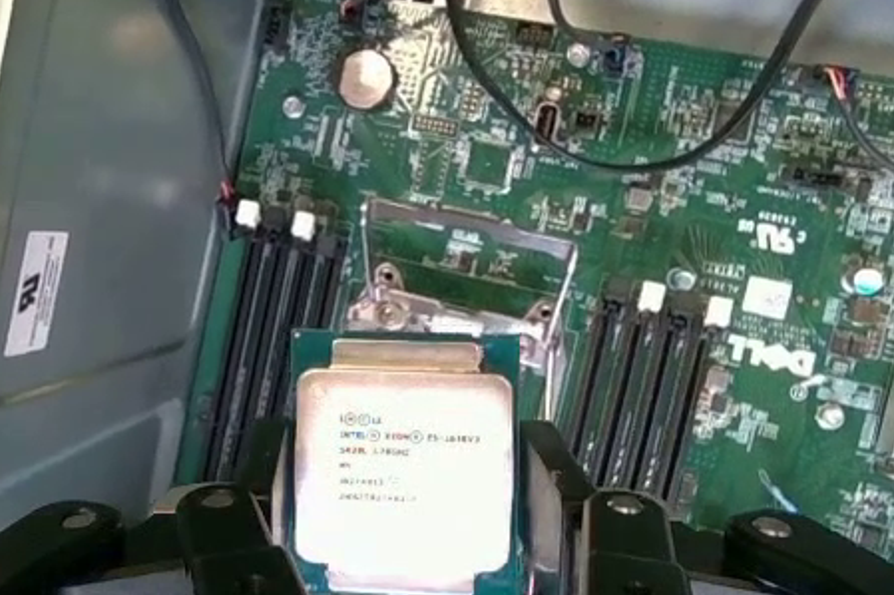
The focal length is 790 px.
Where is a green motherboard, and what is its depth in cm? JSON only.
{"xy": [743, 148], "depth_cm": 25.5}
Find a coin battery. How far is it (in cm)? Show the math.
Location: (369, 72)
Opposite edges: (335, 80), (395, 80)
Size in the image = 395 - 335 = 60 px
True size ≈ 2.1 cm
Depth = focal length · true size / size in the image = 790 · 2.1 / 60 = 27.6 cm
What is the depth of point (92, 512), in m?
0.102
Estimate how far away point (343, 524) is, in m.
0.138
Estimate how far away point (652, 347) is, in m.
0.260
